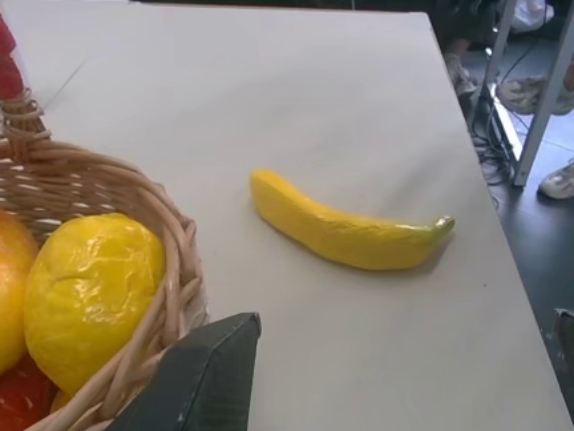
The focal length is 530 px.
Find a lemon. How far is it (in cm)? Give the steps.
Location: (89, 297)
Endpoints: (28, 349), (147, 230)
Apparent span = √((147 − 28)² + (349 − 230)²) = 168 px
True span ≈ 6.2 cm
Depth = focal length × true span ÷ apparent span = 530 × 6.2 ÷ 168 = 19.6 cm
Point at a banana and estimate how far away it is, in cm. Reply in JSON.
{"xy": [342, 229], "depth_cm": 32.4}
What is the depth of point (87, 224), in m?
0.21
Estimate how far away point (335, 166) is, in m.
0.41
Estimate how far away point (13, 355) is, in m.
0.20
